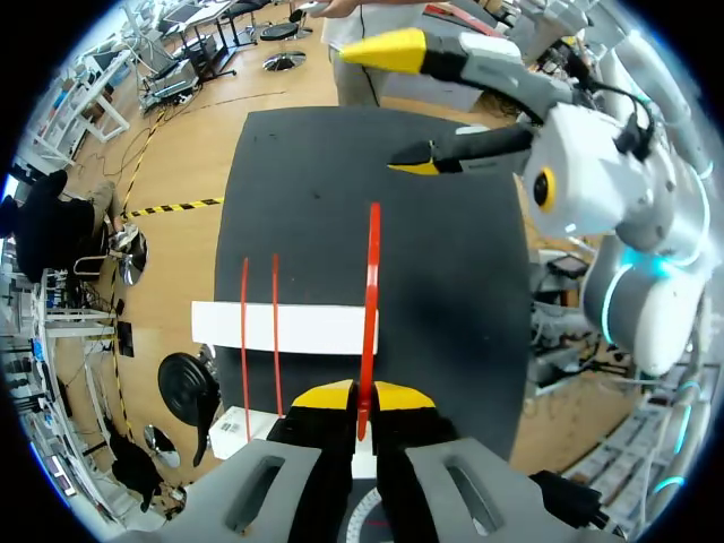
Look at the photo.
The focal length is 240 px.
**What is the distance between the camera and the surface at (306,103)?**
about 1.268 m

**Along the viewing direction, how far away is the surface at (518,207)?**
about 0.496 m

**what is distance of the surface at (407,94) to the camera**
about 1.338 m

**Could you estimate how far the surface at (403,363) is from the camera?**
about 0.426 m

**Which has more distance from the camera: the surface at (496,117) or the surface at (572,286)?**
the surface at (496,117)

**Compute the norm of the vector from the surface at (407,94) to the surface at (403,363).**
about 1.769 m

